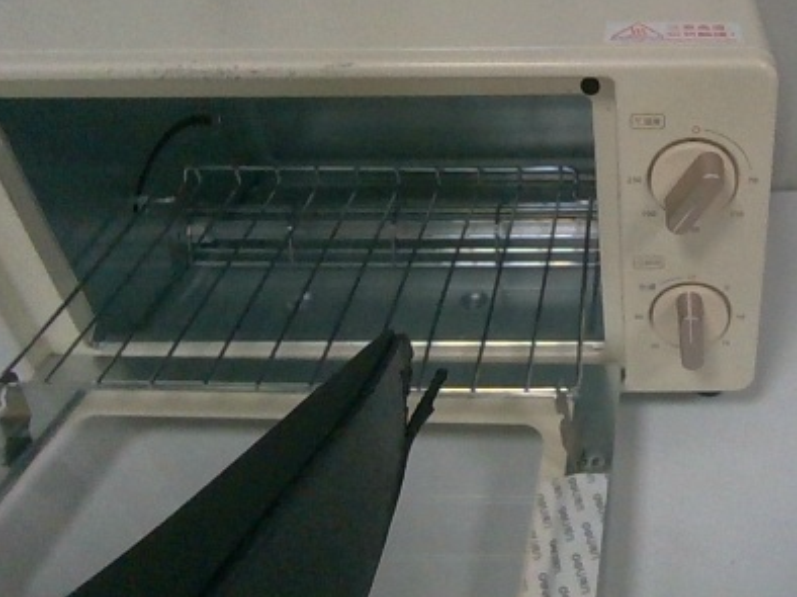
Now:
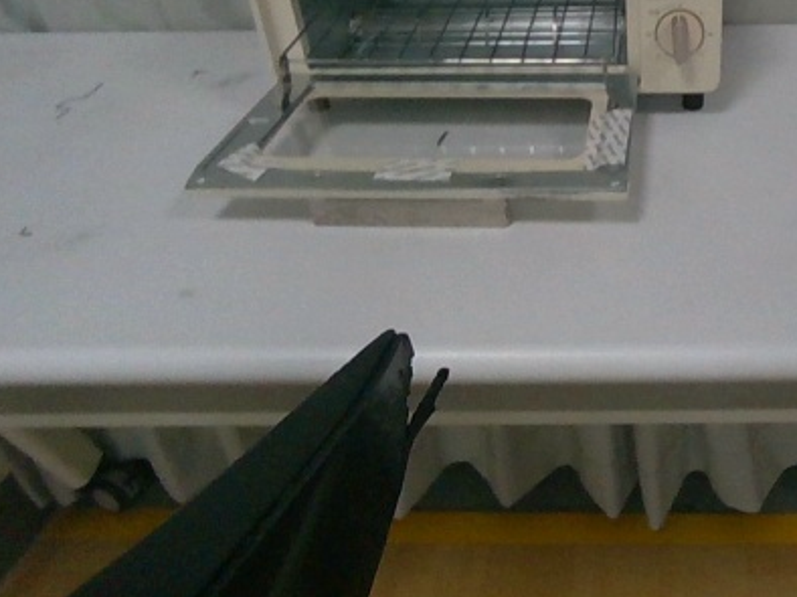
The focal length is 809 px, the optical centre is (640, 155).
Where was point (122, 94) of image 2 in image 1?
hidden
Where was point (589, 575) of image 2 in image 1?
hidden
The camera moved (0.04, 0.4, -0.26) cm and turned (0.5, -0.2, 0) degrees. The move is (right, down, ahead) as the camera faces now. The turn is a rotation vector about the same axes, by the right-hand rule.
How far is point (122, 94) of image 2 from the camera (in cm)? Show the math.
In image 1: hidden, so can't triangulate
Depth by eye ≈ 72.5 cm
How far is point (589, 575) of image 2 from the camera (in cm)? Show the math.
In image 1: hidden, so can't triangulate
Depth by eye ≈ 107.3 cm
